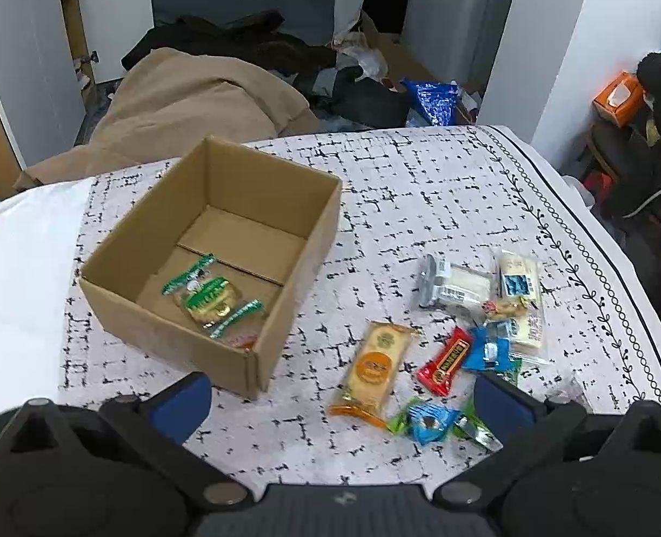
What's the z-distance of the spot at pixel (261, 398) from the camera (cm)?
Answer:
The depth is 33.4 cm.
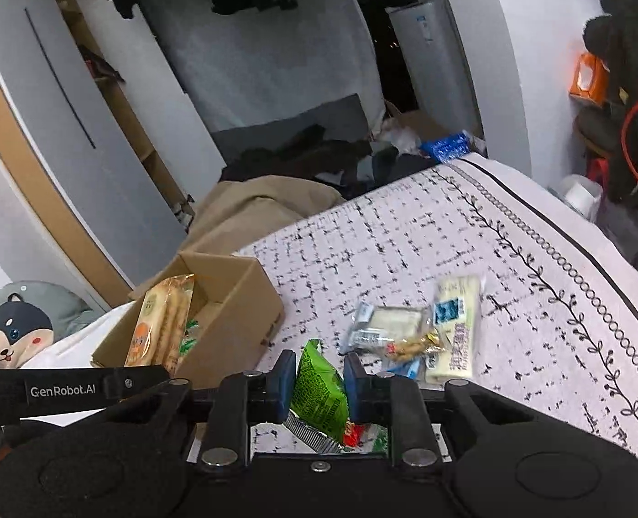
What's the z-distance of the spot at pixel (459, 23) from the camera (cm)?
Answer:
The depth is 73.7 cm.
